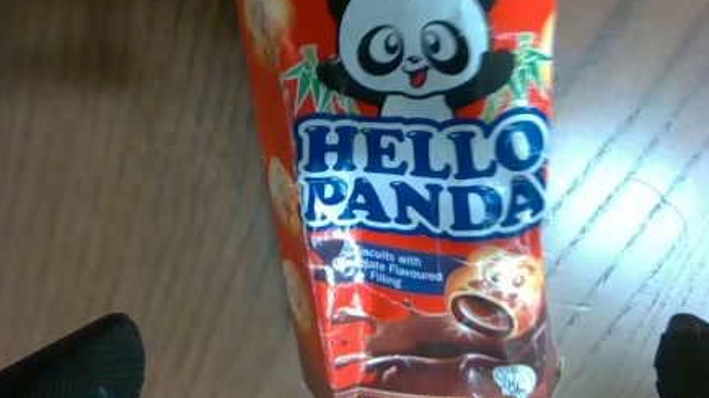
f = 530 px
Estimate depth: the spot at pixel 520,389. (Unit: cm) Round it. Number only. 13
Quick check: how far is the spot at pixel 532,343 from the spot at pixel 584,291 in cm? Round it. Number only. 7
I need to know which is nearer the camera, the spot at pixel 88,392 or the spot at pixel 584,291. spot at pixel 88,392
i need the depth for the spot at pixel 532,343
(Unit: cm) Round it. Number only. 13
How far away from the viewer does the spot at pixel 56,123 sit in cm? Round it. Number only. 15
